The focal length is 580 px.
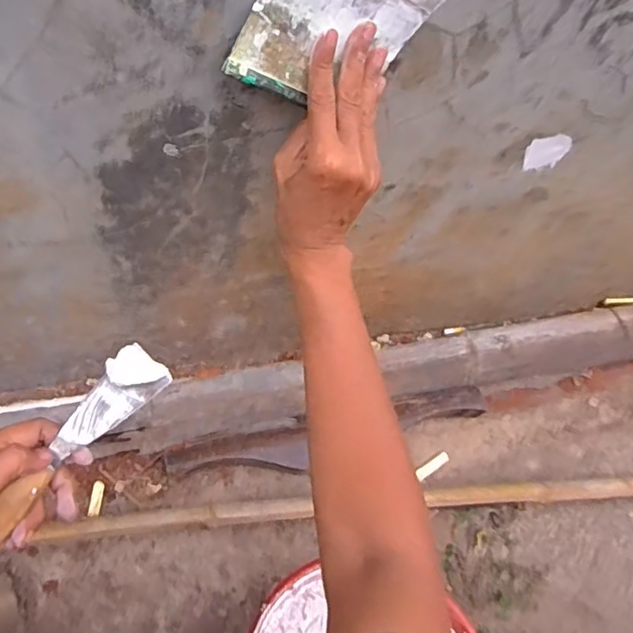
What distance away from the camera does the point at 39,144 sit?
0.377 metres

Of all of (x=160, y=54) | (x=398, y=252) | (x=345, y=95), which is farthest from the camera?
(x=398, y=252)

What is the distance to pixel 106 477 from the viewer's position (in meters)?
0.704

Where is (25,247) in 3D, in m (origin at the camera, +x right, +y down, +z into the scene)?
(-0.252, -0.060, 0.460)

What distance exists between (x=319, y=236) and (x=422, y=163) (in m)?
0.169

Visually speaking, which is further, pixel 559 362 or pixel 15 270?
pixel 559 362

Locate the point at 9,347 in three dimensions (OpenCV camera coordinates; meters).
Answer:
(-0.340, 0.034, 0.591)

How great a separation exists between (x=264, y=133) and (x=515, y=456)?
62.3cm

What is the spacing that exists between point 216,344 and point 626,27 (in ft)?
1.646

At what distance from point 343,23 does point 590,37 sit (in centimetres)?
20.6

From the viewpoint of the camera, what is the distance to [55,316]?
571 mm

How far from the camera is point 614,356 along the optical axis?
0.943m

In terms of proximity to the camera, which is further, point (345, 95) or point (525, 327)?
point (525, 327)

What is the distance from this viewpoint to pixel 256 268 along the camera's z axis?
23.73 inches

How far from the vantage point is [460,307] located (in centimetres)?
83.4

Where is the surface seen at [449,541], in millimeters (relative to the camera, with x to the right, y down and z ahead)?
(157, 278, 783)

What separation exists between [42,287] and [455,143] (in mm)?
398

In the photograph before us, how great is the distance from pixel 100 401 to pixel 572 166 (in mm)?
500

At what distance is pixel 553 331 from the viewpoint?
0.892m

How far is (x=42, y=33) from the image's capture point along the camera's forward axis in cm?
31.2

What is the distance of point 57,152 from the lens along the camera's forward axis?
1.272 ft

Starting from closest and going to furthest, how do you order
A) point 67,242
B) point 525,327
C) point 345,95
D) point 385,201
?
point 345,95 < point 67,242 < point 385,201 < point 525,327
